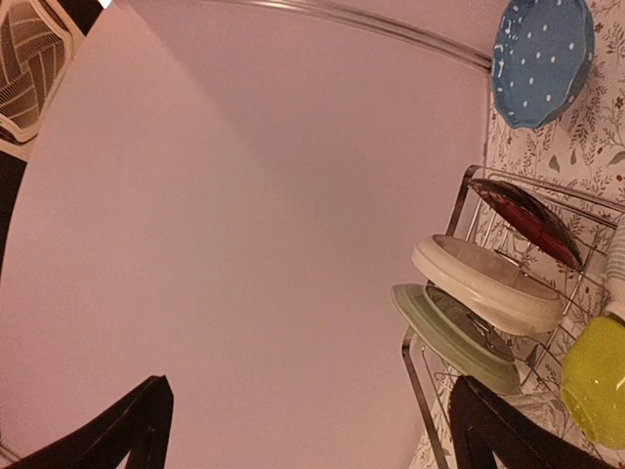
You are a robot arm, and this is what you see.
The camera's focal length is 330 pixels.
Q1. Which direction, left or right, aligns the end effector with the yellow-green bowl near x=587, y=361?
A1. Right.

Q2. Side of the white plate near x=474, y=274 with respect to the end effector: left or right?
A2. Right.

Q3. which closer to fingertip, the dark red plate near x=518, y=207 or the rack near x=591, y=215
A3. The dark red plate.

Q4. Looking at this photo, what's the depth of the yellow-green bowl near x=587, y=361?
A4. 16.4 centimetres.

Q5. Along the gripper's forward direction, how far do the fingertips have left to the white plate near x=474, y=274?
A5. 15.6 centimetres.

Q6. In this camera frame, is the yellow-green bowl near x=587, y=361 above or below where the gripper is pointing, i.e. should it move up or down?
A6. Down.

